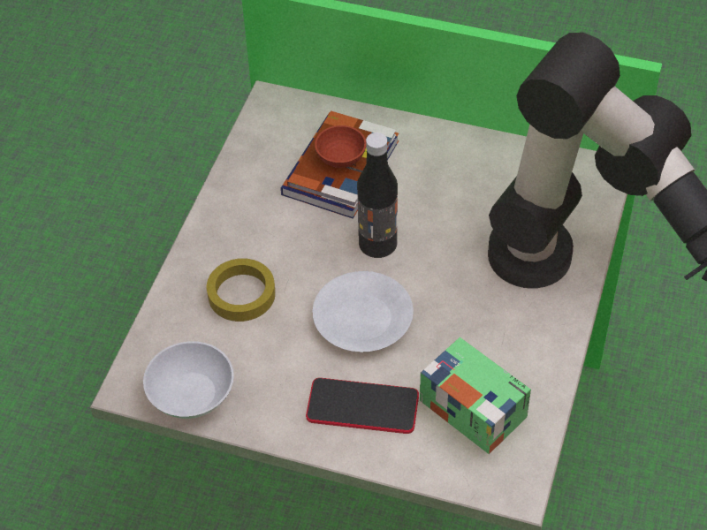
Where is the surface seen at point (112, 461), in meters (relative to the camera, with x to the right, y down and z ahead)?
(-0.454, 0.370, 2.649)

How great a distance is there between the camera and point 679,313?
283.7cm

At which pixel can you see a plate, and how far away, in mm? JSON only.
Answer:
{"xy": [362, 311], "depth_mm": 2102}

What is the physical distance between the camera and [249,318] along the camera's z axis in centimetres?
209.8

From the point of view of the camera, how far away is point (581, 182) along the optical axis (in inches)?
88.96

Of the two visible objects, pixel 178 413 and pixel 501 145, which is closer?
pixel 178 413

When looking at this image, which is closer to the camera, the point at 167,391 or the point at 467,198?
the point at 167,391

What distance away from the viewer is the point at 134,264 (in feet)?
9.664

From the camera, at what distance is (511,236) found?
2.066m

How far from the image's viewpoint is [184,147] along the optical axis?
315.3cm

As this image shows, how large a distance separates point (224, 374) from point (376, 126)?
52.9cm

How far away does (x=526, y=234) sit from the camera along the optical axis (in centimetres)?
204.3

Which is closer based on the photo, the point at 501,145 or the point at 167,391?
the point at 167,391

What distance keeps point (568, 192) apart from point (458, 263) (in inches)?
8.52

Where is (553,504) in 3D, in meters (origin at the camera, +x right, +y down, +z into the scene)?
(0.366, 0.439, 2.572)

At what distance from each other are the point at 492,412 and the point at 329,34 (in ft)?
2.379

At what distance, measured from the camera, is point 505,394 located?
1.923 metres

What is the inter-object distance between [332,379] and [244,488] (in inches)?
25.91

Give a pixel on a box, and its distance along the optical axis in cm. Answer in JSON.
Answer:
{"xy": [474, 395], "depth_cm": 192.3}
